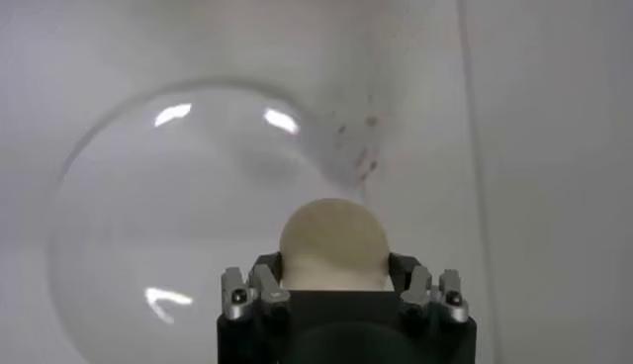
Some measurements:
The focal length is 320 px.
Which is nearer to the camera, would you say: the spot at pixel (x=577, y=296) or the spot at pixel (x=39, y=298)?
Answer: the spot at pixel (x=39, y=298)
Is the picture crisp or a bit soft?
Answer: A bit soft and blurry
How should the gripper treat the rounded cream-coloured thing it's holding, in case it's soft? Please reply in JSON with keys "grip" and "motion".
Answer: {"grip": "gentle, just firm enough not to drop it", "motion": "slow and steady, lowering it before release"}
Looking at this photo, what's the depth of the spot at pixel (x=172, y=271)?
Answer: about 13.2 inches
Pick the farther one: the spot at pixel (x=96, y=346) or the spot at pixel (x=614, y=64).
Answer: the spot at pixel (x=614, y=64)
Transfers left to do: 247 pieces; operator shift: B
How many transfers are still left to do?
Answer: 247 pieces
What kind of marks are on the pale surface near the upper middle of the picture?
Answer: Small reddish-brown specks
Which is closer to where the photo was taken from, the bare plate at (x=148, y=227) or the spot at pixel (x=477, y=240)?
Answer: the bare plate at (x=148, y=227)
